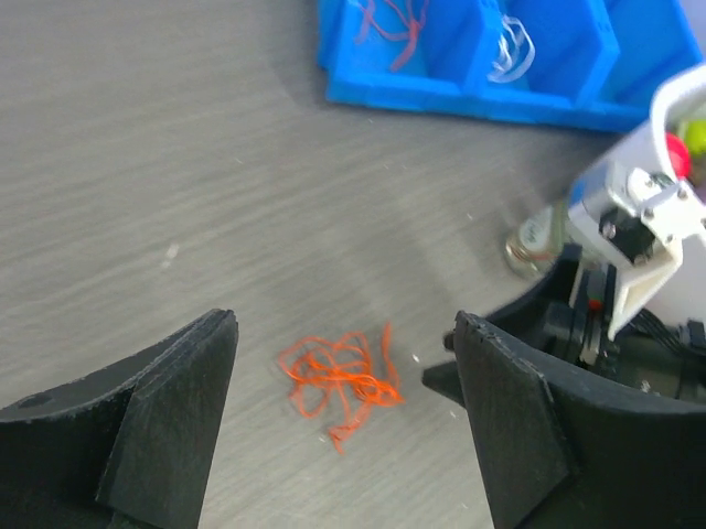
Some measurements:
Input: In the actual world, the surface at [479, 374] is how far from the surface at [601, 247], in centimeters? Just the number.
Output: 12.3
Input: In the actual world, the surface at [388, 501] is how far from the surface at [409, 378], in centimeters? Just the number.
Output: 10.5
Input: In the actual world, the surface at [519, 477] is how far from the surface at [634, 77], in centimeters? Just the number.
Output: 66.8
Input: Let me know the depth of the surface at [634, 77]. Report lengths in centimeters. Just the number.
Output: 57.9
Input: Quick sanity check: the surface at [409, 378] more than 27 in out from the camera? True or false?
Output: False
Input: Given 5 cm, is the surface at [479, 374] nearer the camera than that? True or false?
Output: False
